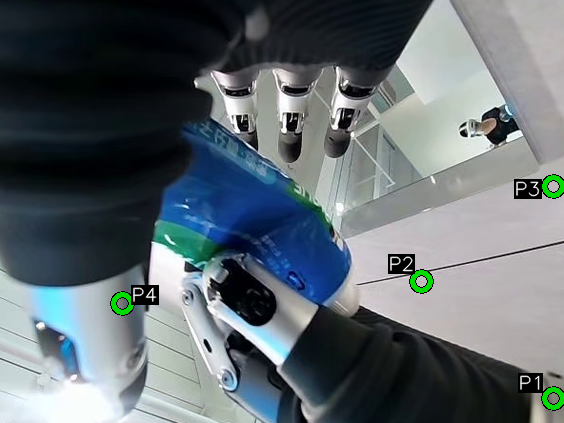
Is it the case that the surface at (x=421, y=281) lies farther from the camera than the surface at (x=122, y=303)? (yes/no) yes
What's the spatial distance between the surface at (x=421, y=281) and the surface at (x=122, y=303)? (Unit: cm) 84.5 centimeters
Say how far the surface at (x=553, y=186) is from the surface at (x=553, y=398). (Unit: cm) 53.5 centimeters
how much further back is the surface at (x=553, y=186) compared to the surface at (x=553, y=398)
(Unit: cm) 39.9 centimeters
